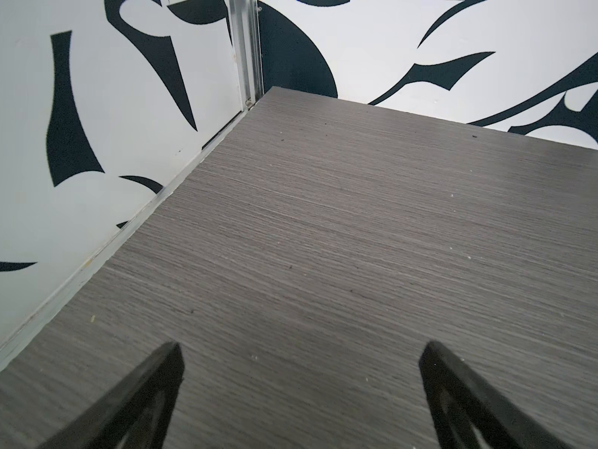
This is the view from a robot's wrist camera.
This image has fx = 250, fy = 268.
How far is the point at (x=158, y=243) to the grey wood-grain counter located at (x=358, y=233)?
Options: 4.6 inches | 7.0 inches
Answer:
7.0 inches
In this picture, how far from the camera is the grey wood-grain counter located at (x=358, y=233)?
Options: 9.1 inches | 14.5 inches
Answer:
9.1 inches
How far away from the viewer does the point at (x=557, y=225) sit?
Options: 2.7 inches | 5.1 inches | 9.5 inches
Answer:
9.5 inches
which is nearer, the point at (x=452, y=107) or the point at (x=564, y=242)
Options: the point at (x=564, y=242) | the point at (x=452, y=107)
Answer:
the point at (x=564, y=242)
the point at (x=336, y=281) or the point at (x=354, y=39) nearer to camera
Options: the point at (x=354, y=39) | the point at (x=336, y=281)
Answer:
the point at (x=336, y=281)
